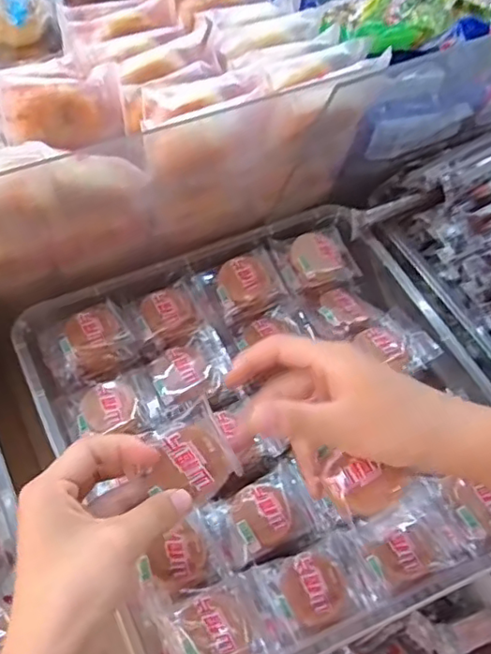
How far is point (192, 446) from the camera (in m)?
0.310
